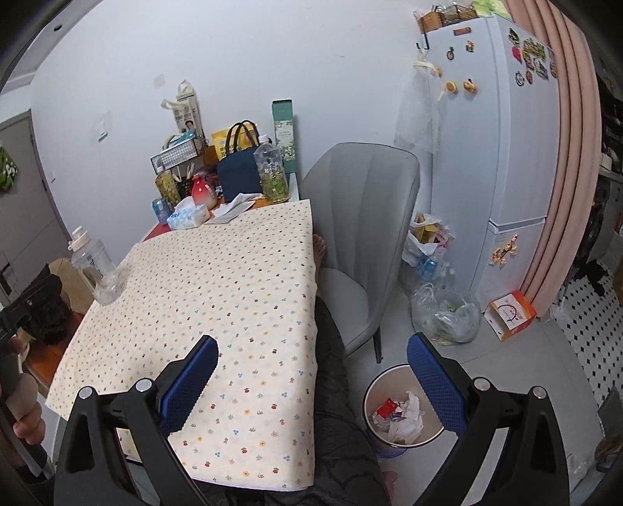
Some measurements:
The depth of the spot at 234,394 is 28.5cm.
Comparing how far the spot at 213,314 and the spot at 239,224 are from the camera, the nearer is the spot at 213,314.
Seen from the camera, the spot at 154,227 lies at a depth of 88.9cm.
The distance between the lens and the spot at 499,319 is 94.5cm.
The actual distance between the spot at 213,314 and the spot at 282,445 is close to 27.1cm.
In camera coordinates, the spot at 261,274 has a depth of 48.5cm.
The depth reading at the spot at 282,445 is 22.3cm.
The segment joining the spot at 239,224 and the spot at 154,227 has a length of 52.3cm.
